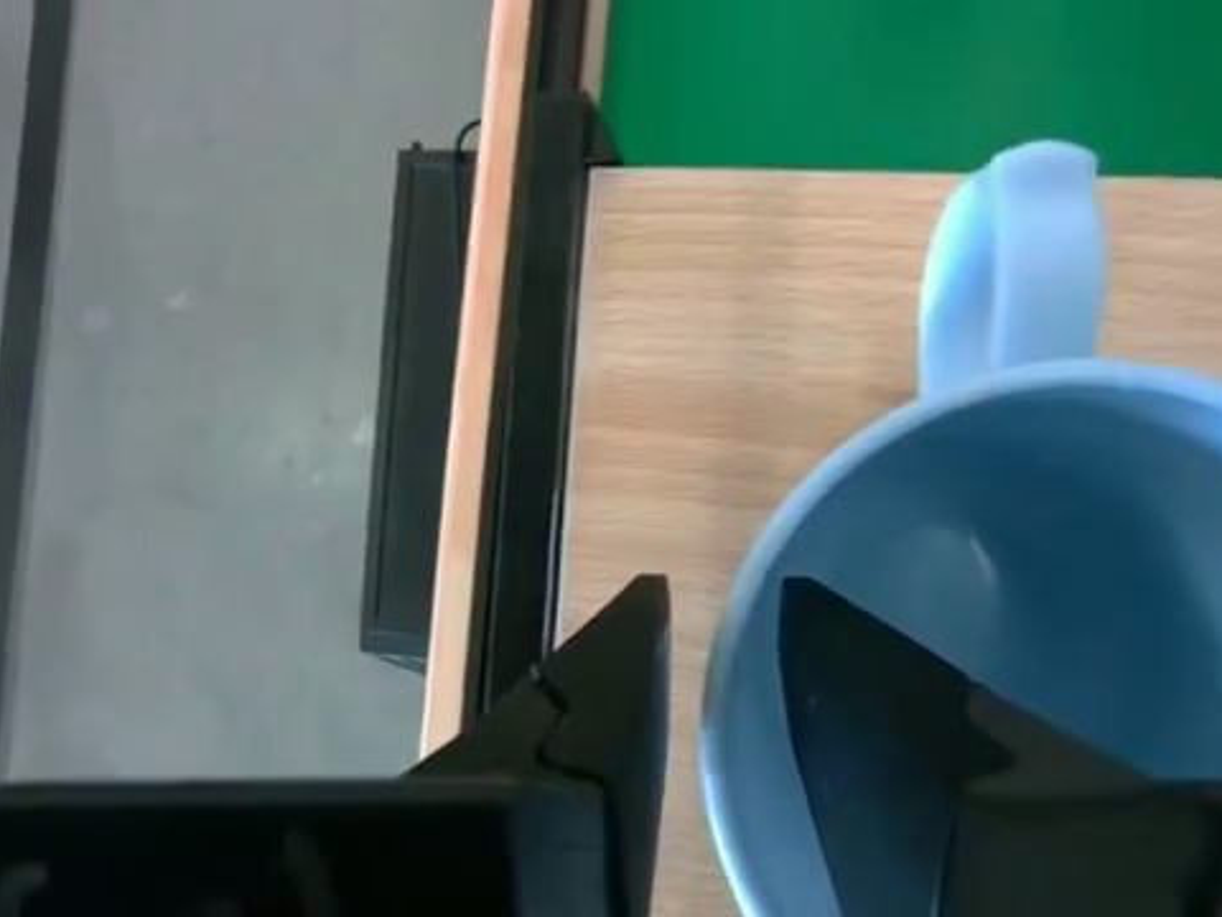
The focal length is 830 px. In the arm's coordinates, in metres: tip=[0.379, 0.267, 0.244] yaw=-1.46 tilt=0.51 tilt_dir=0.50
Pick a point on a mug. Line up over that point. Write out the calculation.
Mug: at (1129, 538)
Where the gripper would land: (727, 610)
Error right in the picture: about 0.062 m
Error up in the picture: about 0.010 m
Picture right, in the arm's axes = (cos(yaw), sin(yaw)) = (cos(-1.46), sin(-1.46)) = (0.111, -0.994)
Picture up, in the arm's axes = (-sin(yaw), cos(yaw)) = (0.994, 0.111)
Move = error right * picture right + error up * picture up = 0.062 * (0.111, -0.994) + 0.010 * (0.994, 0.111) = (0.017, -0.061) m
New position = tip + move = (0.379, 0.267) + (0.017, -0.061) = (0.396, 0.206) m
Distance to move = sqrt(0.017^2 + (-0.061)^2) = 0.063 m
Lined up to begin with (within 0.02 m)? 0.063 >= 0.02, so no
